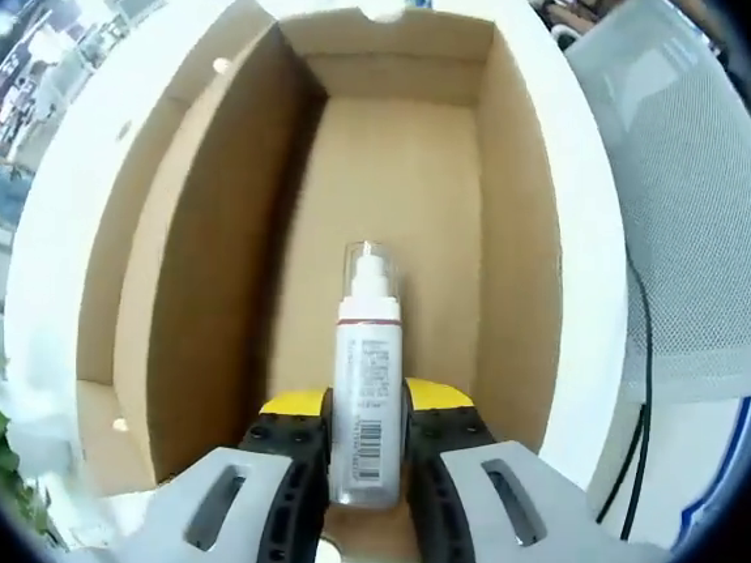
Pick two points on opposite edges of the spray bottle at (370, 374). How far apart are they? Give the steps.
Physical span ≈ 2.8 cm
Edge pixels: (333, 373), (403, 376)
Apparent span = √((403 - 333)² + (376 - 373)²) = 70 px
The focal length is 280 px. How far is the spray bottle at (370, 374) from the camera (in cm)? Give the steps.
Distance from the camera = focal length · physical span / apparent span = 280 · 2.8 / 70 = 11.2 cm
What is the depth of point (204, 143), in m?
0.109
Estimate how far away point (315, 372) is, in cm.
16.4
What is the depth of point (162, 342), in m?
0.093
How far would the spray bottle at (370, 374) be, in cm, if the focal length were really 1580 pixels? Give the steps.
Distance from the camera = focal length · physical span / apparent span = 1580 · 2.8 / 70 = 63.2 cm
